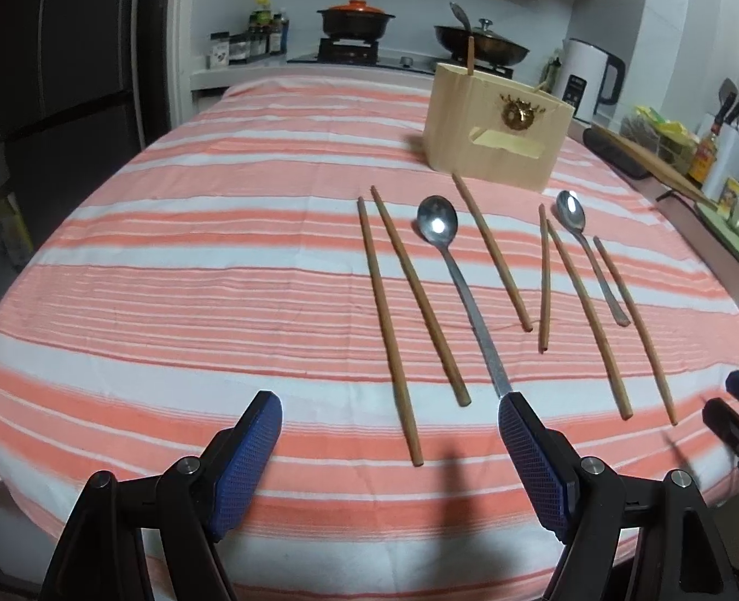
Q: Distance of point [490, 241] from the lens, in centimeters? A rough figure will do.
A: Its depth is about 27 centimeters.
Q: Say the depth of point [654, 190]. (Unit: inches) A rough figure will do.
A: It's roughly 17 inches from the lens.
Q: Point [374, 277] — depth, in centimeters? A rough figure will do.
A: Somewhere near 23 centimeters.
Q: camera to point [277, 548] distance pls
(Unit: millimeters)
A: Roughly 105 millimeters from the viewpoint.
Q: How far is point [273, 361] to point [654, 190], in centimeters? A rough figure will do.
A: Estimated: 68 centimeters.
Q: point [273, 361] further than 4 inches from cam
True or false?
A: True
